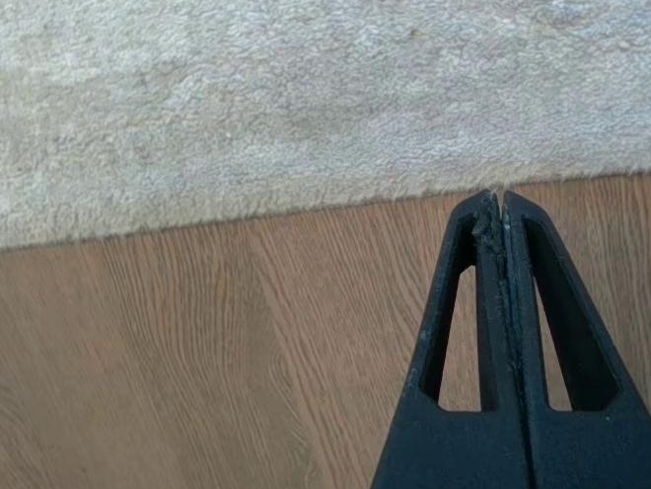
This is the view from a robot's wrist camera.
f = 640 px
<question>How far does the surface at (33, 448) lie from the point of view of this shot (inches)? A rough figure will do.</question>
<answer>27</answer>
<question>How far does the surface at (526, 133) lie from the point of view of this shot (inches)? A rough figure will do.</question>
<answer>17</answer>
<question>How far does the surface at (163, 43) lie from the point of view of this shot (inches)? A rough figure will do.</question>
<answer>18</answer>
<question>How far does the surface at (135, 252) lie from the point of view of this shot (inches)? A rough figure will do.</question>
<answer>22</answer>
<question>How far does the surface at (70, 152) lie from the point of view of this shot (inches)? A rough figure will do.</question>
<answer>21</answer>
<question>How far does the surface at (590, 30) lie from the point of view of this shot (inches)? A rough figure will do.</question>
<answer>15</answer>
